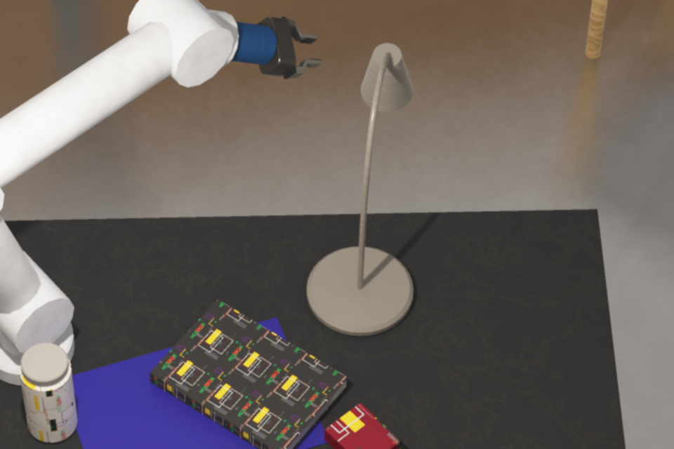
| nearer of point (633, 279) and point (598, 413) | point (598, 413) |
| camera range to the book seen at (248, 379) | 12.1 feet |
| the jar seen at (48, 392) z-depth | 11.6 feet |
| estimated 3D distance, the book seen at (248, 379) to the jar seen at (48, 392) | 1.0 feet |
